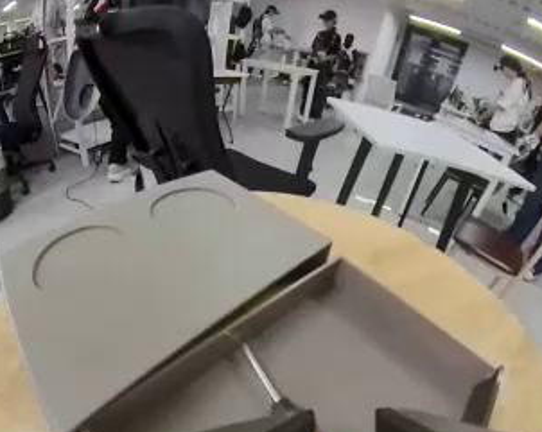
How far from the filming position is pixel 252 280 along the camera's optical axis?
0.195 m

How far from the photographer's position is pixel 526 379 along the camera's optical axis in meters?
0.160

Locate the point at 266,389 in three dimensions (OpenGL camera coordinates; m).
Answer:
(-0.008, -0.114, -0.156)

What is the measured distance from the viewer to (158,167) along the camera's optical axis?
2.319 feet

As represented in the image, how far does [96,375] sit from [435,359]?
24.5 centimetres

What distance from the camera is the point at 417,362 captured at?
0.180m

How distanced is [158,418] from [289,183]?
93.8 cm

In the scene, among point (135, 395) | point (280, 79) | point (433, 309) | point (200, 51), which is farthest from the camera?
point (280, 79)

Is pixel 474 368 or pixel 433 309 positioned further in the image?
pixel 433 309

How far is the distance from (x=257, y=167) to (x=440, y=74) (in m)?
4.869

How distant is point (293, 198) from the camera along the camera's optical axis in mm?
412

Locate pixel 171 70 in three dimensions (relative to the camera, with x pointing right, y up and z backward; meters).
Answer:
(-0.187, 0.267, -0.492)

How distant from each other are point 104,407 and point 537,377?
15.01 inches

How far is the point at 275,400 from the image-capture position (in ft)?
0.488

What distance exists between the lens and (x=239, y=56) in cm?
332.5

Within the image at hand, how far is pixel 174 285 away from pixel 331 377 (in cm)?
13.2

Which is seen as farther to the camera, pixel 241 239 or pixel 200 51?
pixel 200 51

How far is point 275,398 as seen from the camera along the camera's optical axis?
15.0 cm

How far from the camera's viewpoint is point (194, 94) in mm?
497

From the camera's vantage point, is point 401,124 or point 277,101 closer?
point 401,124

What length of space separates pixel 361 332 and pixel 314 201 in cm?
23.6

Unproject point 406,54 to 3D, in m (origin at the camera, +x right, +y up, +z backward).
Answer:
(2.280, 3.118, -4.398)

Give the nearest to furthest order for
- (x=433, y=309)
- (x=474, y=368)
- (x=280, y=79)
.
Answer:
(x=474, y=368) → (x=433, y=309) → (x=280, y=79)
